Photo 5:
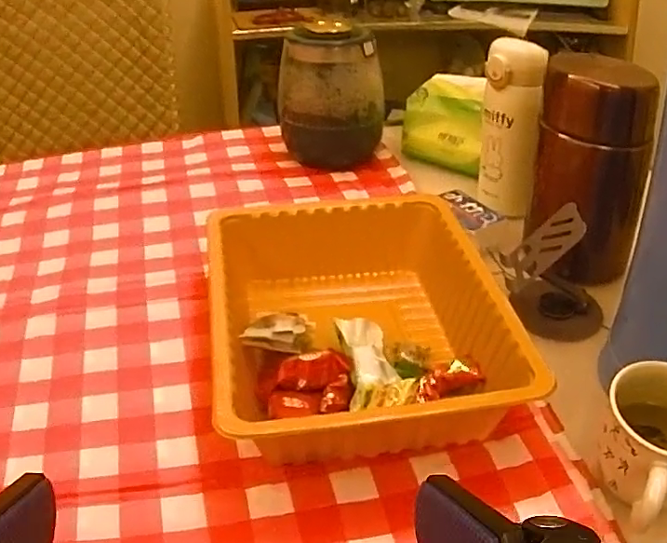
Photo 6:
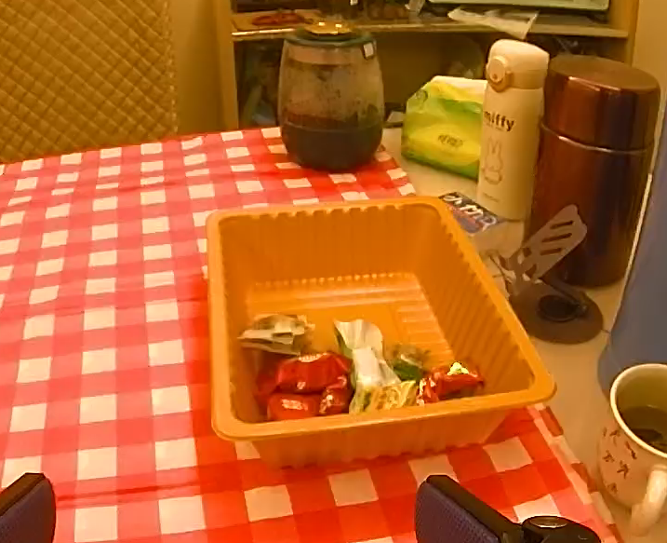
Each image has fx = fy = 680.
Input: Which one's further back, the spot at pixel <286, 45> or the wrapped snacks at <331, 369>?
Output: spot at pixel <286, 45>
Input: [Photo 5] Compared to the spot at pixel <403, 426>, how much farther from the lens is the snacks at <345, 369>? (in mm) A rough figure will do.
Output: 70
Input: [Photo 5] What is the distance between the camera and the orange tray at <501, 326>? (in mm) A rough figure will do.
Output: 483
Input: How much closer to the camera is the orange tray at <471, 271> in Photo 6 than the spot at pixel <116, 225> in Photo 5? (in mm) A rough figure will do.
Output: 179
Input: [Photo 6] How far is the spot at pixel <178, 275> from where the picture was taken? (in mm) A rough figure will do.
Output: 640
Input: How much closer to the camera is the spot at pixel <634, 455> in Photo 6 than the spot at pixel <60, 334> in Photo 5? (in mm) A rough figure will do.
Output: 180
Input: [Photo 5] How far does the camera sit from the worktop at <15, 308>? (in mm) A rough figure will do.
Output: 596
